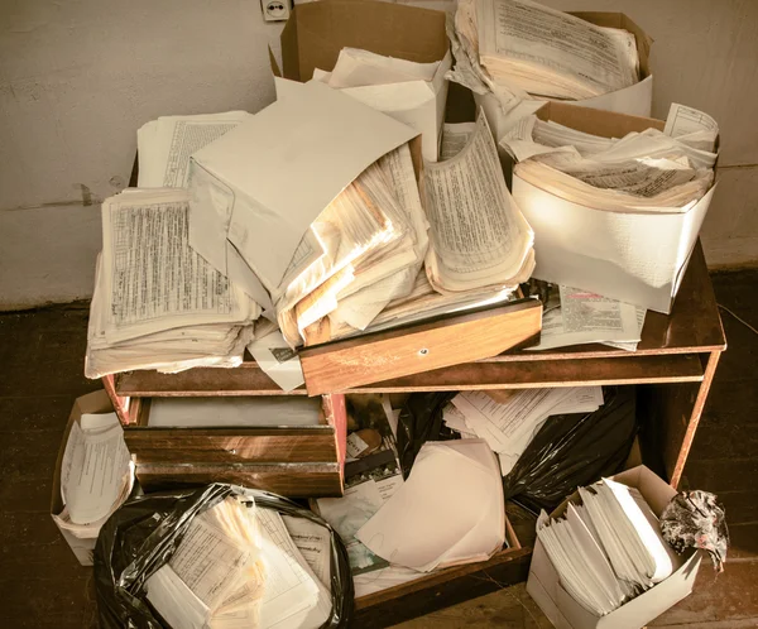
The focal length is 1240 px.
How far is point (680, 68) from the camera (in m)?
2.269
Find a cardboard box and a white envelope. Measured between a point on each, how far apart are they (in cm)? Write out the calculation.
Cardboard box: at (610, 234), depth ≈ 181.3 cm
White envelope: at (281, 181), depth ≈ 179.5 cm
Difference in the image plane ≈ 48.7 cm
Depth difference = 181.3 − 179.5 = 1.8 cm
Distance = √(difference in the image plane² + depth difference²) = √(48.7² + 1.8²) = 48.7 cm
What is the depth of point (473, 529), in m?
2.160
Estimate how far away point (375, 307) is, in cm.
178.2
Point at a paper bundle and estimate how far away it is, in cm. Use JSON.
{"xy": [617, 166], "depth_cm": 184.3}
